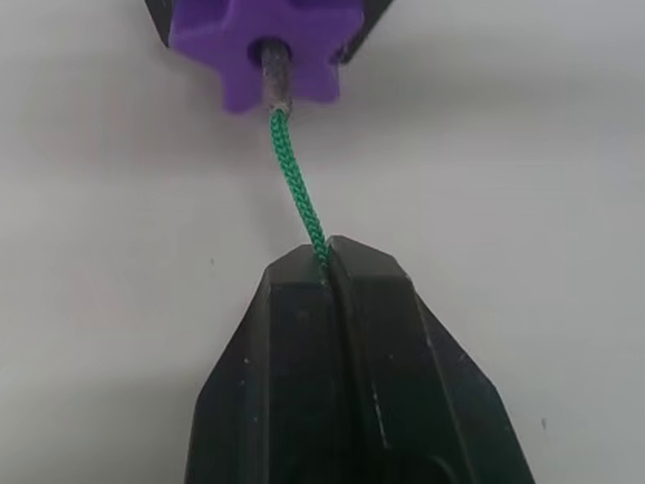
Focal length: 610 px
depth reading for the spot at [208, 54]	101 mm
sensor-to-spot at [559, 183] distance	124 mm
Euclidean the spot at [452, 135]–the spot at [263, 184]	40 mm
the spot at [452, 135] range from camera	125 mm
the spot at [263, 184] vs the spot at [17, 469] nearer camera	the spot at [17, 469]
